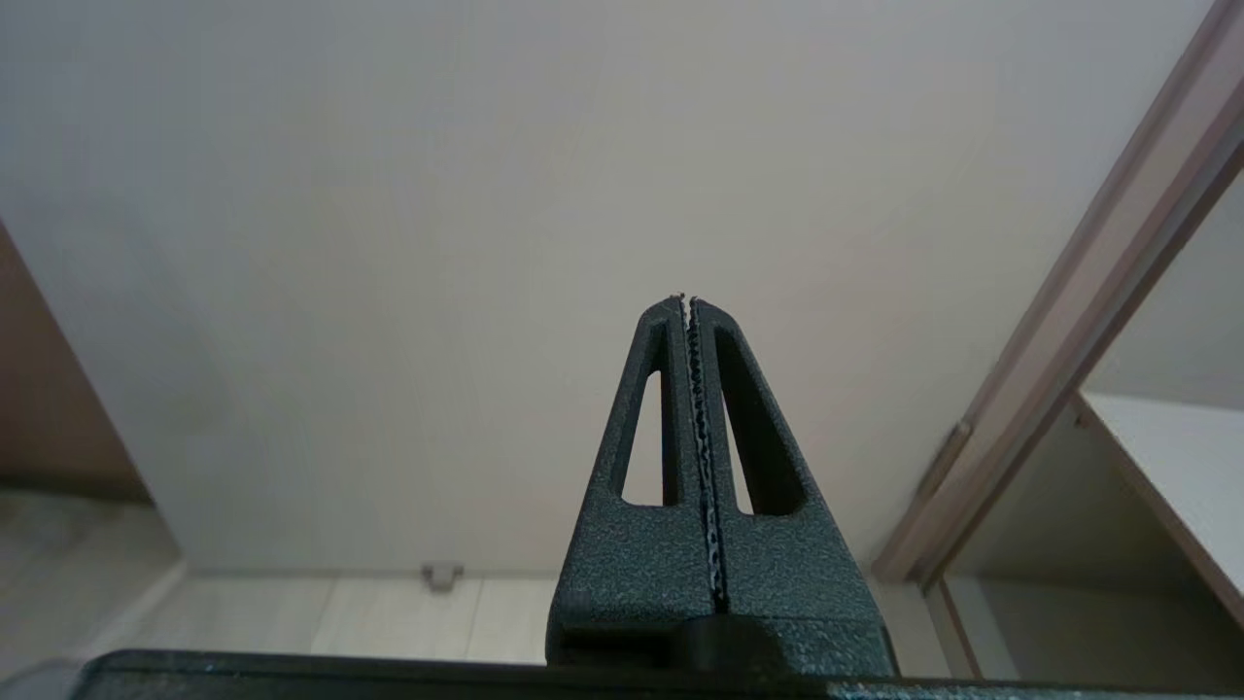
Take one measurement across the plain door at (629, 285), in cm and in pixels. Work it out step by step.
Actual size ≈ 91.3 cm
Edge pixels: (38, 285), (1039, 285)
Size in pixels = 1039 - 38 = 1001 px
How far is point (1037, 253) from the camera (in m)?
0.545
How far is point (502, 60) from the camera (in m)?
0.430
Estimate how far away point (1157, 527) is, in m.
0.708
